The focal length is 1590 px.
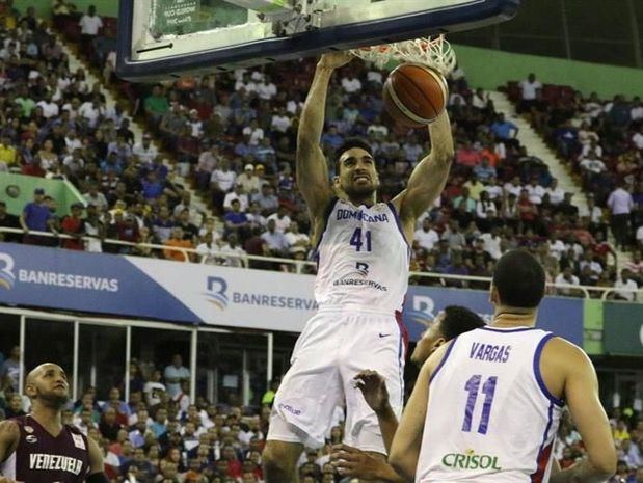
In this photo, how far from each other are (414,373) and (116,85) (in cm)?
723

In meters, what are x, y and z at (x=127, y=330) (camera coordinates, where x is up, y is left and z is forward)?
(-1.29, 2.81, 22.95)

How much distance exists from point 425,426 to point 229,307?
1753cm

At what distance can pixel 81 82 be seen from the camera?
25.1 meters

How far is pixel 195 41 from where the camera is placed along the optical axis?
864cm

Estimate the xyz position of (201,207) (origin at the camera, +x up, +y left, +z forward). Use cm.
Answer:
(54, 190, 2500)

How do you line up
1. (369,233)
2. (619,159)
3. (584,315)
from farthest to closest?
(619,159) → (584,315) → (369,233)

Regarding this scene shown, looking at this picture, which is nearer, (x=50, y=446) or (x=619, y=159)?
(x=50, y=446)

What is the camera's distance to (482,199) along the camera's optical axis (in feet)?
90.0

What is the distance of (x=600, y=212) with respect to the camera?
2956cm

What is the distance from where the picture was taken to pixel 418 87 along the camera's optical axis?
8.87 m

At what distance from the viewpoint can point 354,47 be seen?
8.07 meters

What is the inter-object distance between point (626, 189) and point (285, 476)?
22.3 meters

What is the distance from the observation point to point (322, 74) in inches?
346

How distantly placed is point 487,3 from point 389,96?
170 cm

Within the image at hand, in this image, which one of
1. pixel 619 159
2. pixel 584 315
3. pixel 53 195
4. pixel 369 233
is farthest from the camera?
pixel 619 159

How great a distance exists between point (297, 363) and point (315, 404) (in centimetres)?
28

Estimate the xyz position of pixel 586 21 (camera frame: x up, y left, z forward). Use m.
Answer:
(4.90, -5.90, 35.31)

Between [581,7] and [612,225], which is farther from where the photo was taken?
[581,7]

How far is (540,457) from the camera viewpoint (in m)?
5.81

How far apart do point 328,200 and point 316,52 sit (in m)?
1.08

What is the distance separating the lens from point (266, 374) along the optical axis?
79.7 feet

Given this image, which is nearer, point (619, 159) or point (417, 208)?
point (417, 208)
